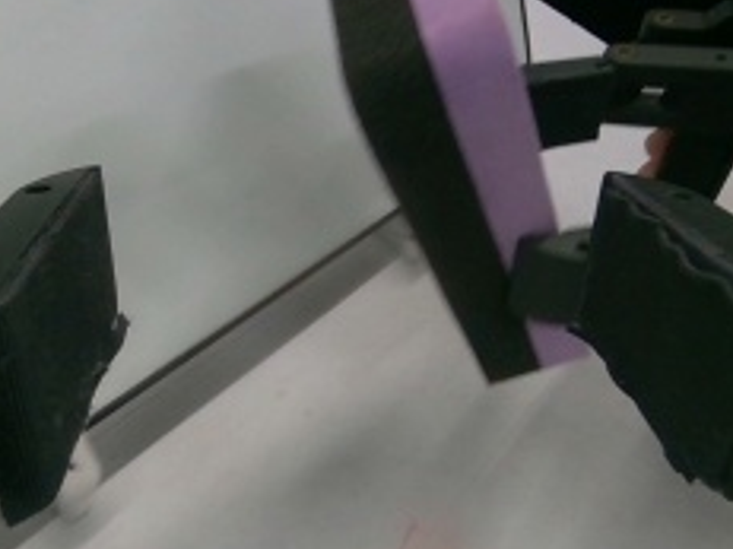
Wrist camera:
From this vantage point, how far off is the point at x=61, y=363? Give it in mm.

About 82 millimetres

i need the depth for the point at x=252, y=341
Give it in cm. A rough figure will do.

About 25 centimetres

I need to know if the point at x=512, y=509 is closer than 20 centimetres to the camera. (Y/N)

N

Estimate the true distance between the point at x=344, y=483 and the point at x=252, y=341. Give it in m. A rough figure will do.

About 0.06 metres

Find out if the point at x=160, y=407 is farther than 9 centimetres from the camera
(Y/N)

Y

